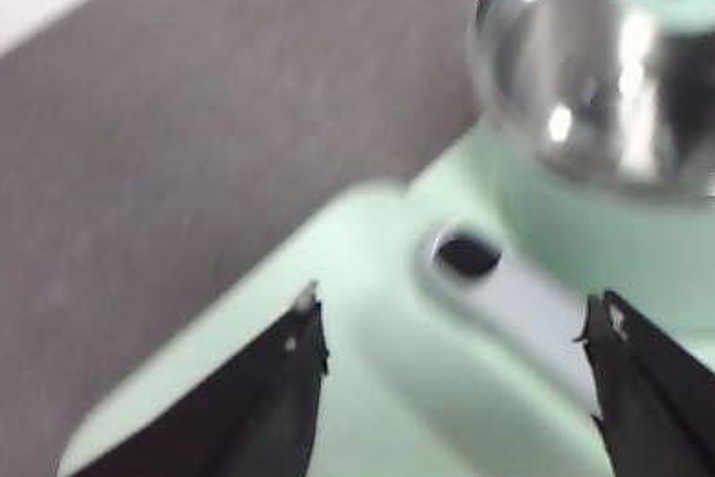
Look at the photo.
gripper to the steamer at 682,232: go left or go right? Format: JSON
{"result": "right"}
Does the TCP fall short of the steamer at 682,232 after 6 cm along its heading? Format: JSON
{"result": true}
